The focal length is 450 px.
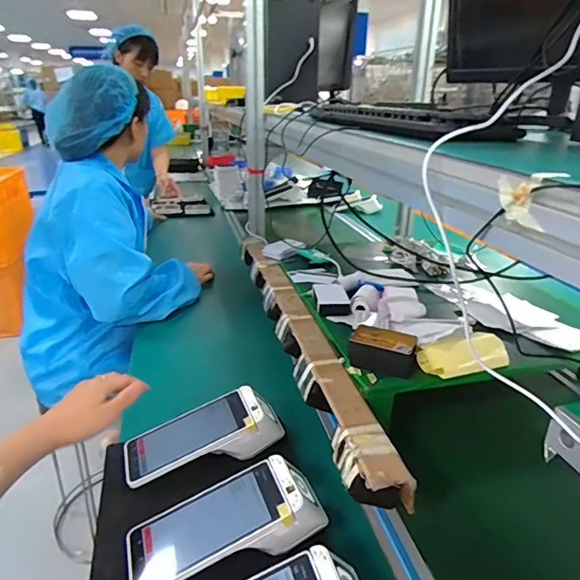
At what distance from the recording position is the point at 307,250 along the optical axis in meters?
1.020

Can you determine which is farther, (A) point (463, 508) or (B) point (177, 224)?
(B) point (177, 224)

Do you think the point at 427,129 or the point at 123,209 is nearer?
the point at 427,129

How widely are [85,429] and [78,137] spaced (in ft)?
2.316

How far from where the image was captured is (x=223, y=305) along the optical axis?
3.765 feet

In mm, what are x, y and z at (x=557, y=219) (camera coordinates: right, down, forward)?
(169, -44, 285)

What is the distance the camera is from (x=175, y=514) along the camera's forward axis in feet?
1.626

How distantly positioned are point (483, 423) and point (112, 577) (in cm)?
57.1

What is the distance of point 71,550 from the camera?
1.266 meters

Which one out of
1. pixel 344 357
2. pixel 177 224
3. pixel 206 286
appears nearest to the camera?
pixel 344 357

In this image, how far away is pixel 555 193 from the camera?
28.3 cm

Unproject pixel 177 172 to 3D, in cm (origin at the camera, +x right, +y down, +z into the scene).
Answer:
(-63.5, -66.1, 253.7)

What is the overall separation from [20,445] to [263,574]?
0.269 m

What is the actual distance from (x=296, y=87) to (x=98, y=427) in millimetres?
1133

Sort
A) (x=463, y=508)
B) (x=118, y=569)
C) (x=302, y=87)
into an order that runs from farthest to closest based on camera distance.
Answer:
(x=302, y=87), (x=463, y=508), (x=118, y=569)

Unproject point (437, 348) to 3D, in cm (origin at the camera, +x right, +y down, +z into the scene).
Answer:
(20.8, 8.3, 63.5)

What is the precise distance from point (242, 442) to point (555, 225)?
0.451 metres

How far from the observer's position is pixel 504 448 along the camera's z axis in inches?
27.97

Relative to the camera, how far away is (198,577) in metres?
0.442

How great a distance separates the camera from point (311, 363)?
0.657m

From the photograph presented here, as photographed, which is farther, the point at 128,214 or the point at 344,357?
the point at 128,214

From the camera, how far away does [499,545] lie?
67.9 cm

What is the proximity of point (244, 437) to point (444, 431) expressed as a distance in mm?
365
